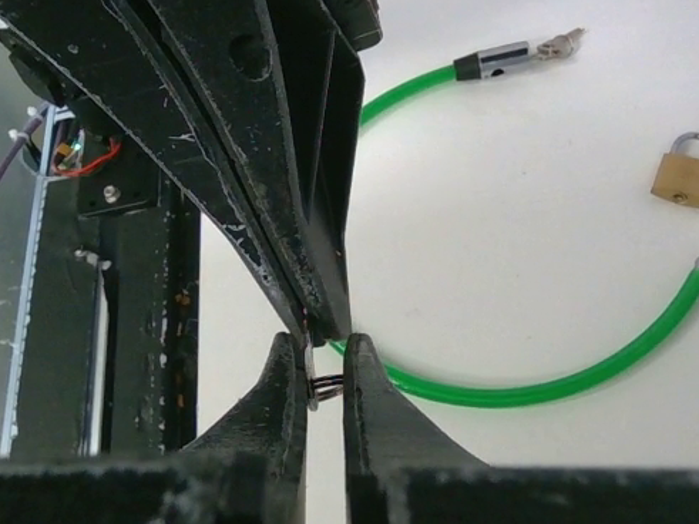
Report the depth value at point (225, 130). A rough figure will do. Close to 13 cm.
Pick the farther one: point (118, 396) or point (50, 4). Point (118, 396) is farther.
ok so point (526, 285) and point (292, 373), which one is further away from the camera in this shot The farther one is point (526, 285).
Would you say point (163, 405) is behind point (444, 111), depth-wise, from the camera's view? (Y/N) N
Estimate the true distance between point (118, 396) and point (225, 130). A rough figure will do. About 36 cm.
